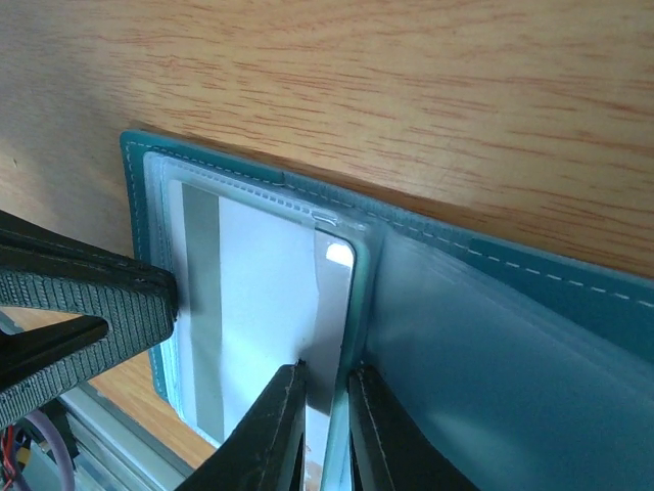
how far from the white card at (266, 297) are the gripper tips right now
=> 25 millimeters
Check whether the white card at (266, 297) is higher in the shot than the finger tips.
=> yes
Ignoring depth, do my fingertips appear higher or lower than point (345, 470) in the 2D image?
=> higher
